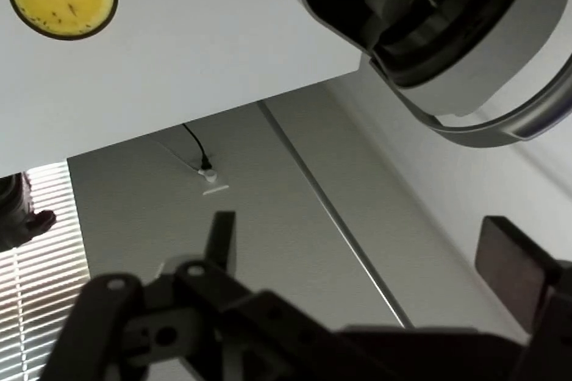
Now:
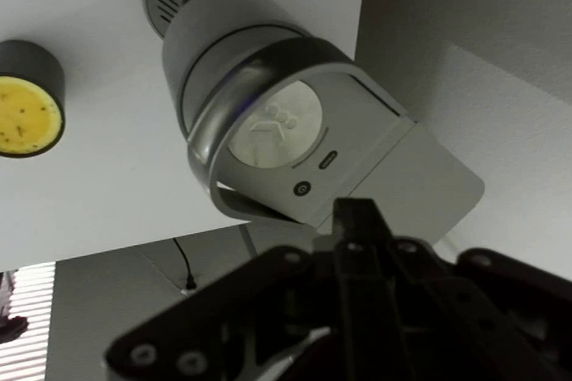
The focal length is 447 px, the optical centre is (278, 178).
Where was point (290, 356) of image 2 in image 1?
on the gripper
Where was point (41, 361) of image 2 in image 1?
[76, 248]
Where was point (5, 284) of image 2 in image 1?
[24, 183]
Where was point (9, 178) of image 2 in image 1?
[45, 67]
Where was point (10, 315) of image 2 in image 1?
[35, 210]
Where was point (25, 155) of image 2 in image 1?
[79, 36]
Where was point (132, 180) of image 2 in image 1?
[166, 59]
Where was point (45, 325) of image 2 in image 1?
[72, 215]
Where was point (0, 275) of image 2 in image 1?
[19, 174]
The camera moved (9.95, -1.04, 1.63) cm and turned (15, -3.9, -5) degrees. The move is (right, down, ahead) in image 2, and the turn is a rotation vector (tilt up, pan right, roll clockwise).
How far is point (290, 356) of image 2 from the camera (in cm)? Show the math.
Match in image 1: it moves with the camera, so can't triangulate
Estimated depth ≈ 11.9 cm
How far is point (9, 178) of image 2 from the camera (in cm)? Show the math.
Match in image 1: (45, 67)
Lens distortion: small
With the camera's turn undone = (45, 67) rotated by (-15, 3.9, 5) degrees = (94, 170)
Parallax in x = 94 − 9 = 85 px
Pixels from centre = 94 − 278 = -184 px
Depth = (focal length × move right − pixels from centre × move ahead) ÷ parallax = (447 × 9.95 − (-184) × 1.63) ÷ 85 = (4447.65 − (-299.92)) ÷ 85 = 4747.57 ÷ 85 = 55.9 cm
